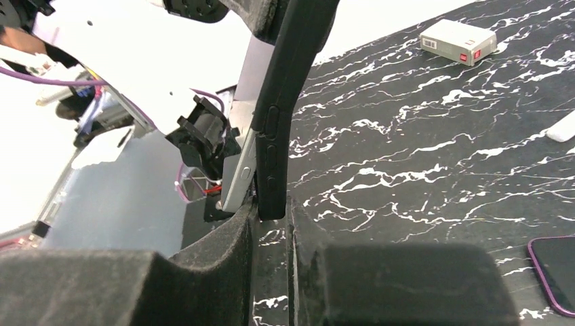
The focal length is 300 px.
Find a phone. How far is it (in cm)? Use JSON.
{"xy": [552, 250], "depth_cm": 28.1}
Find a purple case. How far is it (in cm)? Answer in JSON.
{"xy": [554, 303], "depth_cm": 25.9}
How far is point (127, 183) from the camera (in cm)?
65.4
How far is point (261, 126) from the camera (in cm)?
9.5
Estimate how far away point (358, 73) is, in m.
0.597
